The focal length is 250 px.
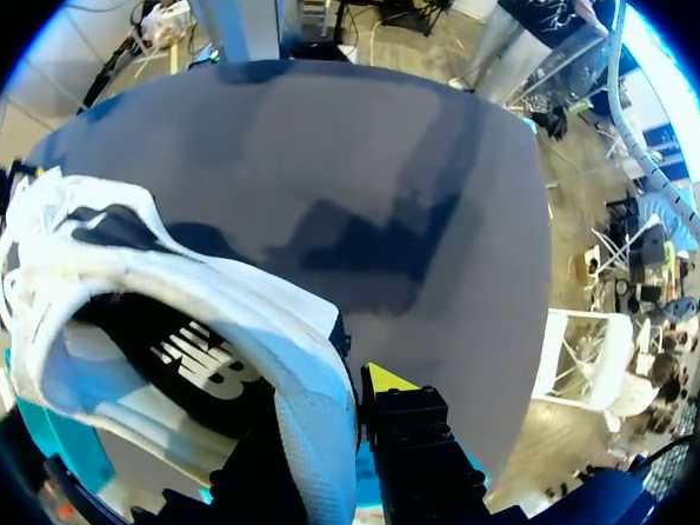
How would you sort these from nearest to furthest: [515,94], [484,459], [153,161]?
1. [153,161]
2. [484,459]
3. [515,94]

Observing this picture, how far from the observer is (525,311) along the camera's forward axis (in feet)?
1.23

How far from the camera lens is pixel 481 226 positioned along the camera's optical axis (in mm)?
368

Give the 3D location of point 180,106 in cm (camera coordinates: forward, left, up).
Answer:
(30.5, 30.5, 28.5)

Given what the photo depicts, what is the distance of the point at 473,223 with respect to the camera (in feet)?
1.20

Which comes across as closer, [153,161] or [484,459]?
[153,161]

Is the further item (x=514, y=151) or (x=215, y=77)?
(x=514, y=151)

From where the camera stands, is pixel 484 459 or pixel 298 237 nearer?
pixel 298 237

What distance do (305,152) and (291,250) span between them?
0.473 ft

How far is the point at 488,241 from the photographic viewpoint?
1.209ft

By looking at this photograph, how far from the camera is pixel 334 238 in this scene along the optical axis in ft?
1.09

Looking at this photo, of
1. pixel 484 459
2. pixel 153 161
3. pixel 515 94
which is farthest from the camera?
pixel 515 94

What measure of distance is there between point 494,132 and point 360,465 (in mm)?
617

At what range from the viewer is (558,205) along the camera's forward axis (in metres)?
1.37

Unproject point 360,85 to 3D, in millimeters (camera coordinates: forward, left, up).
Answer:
(350, -19, 306)

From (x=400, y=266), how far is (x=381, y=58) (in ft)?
5.21

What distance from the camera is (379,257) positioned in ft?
1.11

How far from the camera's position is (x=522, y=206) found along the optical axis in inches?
15.21

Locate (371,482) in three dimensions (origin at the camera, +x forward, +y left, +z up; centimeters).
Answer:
(22.2, -2.7, -27.6)

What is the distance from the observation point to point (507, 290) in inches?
14.59

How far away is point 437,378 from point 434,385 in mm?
13

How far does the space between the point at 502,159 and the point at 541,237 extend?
0.17 metres

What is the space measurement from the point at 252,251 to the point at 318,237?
9.1cm
